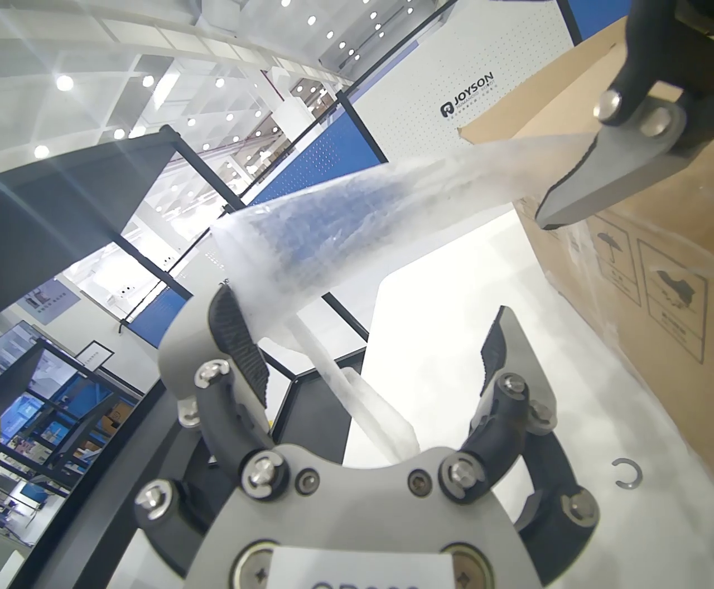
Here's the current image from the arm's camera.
Input: Looking at this photo, is the spot at (322, 318) farther from the camera than the spot at (635, 375)? (Y/N)
Output: Y.
Input: The spot at (637, 228) or the spot at (627, 263), farther from camera?
Output: The spot at (627, 263).
Input: Work out how far the spot at (154, 315) is from the camera's viewpoint. No need to be exact.
Output: About 331 centimeters.
Input: What's the difference between how far the spot at (313, 176) is and how far the spot at (550, 413) is from the camera? No need to be exact.
Output: About 222 centimeters.
